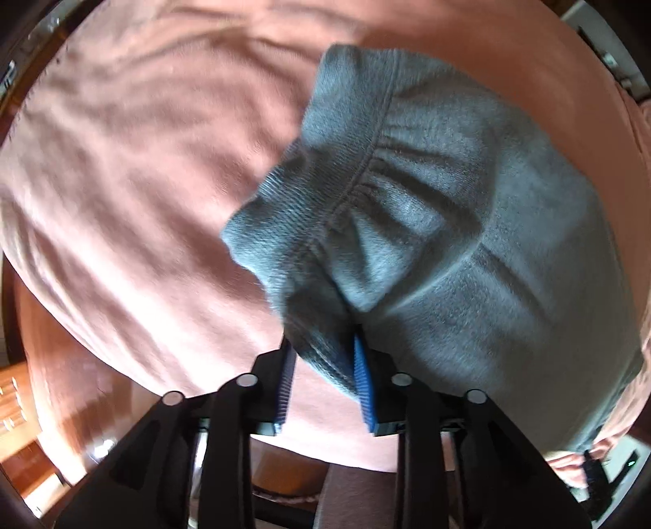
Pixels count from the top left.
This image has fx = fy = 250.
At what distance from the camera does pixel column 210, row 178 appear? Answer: approximately 6.9 inches
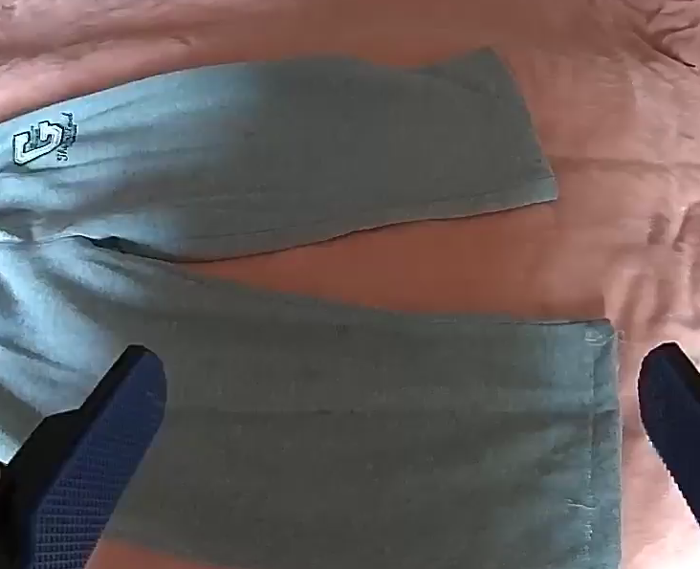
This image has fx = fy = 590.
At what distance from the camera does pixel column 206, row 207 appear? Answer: approximately 22.6 inches
